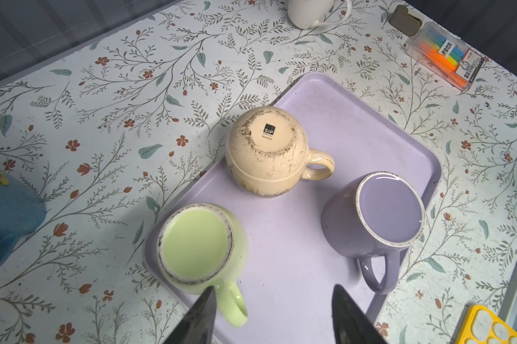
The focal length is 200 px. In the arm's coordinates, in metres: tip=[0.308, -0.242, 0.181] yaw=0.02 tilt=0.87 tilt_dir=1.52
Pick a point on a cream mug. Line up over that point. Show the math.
Cream mug: at (266, 150)
Where the gripper would land: (260, 284)
Gap right in the picture: about 0.000 m
Gap up in the picture: about 0.118 m
Picture right, in the arm's axes = (cos(yaw), sin(yaw)) = (cos(0.02), sin(0.02)) = (1.000, 0.020)
Picture up, in the arm's axes = (-sin(yaw), cos(yaw)) = (-0.020, 1.000)
Move = gap right * picture right + gap up * picture up = 0.000 * (1.000, 0.020) + 0.118 * (-0.020, 1.000) = (-0.002, 0.118) m
New position = tip + move = (0.308, -0.242) + (-0.002, 0.118) = (0.306, -0.124) m
Distance to move = sqrt((-0.002)^2 + 0.118^2) = 0.118 m
Lined up before moving (within 0.02 m)? 0.118 >= 0.02, so no
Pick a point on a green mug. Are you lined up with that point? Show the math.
Green mug: at (199, 244)
Where the gripper would land: (260, 284)
Gap right in the picture: about -0.051 m
Gap up in the picture: about 0.030 m
Picture right, in the arm's axes = (cos(yaw), sin(yaw)) = (cos(0.02), sin(0.02)) = (1.000, 0.020)
Picture up, in the arm's axes = (-sin(yaw), cos(yaw)) = (-0.020, 1.000)
Move = gap right * picture right + gap up * picture up = -0.051 * (1.000, 0.020) + 0.030 * (-0.020, 1.000) = (-0.052, 0.029) m
New position = tip + move = (0.308, -0.242) + (-0.052, 0.029) = (0.256, -0.213) m
Distance to move = sqrt((-0.052)^2 + 0.029^2) = 0.060 m
Lined up (within 0.02 m)? 0.060 >= 0.02, so no
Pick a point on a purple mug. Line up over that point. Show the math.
Purple mug: at (388, 213)
Where the gripper would land: (260, 284)
Gap right in the picture: about 0.125 m
Gap up in the picture: about 0.063 m
Picture right, in the arm's axes = (cos(yaw), sin(yaw)) = (cos(0.02), sin(0.02)) = (1.000, 0.020)
Picture up, in the arm's axes = (-sin(yaw), cos(yaw)) = (-0.020, 1.000)
Move = gap right * picture right + gap up * picture up = 0.125 * (1.000, 0.020) + 0.063 * (-0.020, 1.000) = (0.124, 0.066) m
New position = tip + move = (0.308, -0.242) + (0.124, 0.066) = (0.432, -0.176) m
Distance to move = sqrt(0.124^2 + 0.066^2) = 0.140 m
Lined up before moving (within 0.02 m)? 0.140 >= 0.02, so no
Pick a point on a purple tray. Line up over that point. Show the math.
Purple tray: at (344, 125)
Where the gripper would land: (260, 284)
Gap right in the picture: about 0.136 m
Gap up in the picture: about 0.223 m
Picture right, in the arm's axes = (cos(yaw), sin(yaw)) = (cos(0.02), sin(0.02)) = (1.000, 0.020)
Picture up, in the arm's axes = (-sin(yaw), cos(yaw)) = (-0.020, 1.000)
Move = gap right * picture right + gap up * picture up = 0.136 * (1.000, 0.020) + 0.223 * (-0.020, 1.000) = (0.132, 0.226) m
New position = tip + move = (0.308, -0.242) + (0.132, 0.226) = (0.440, -0.016) m
Distance to move = sqrt(0.132^2 + 0.226^2) = 0.262 m
Lined up before moving (within 0.02 m)? 0.262 >= 0.02, so no
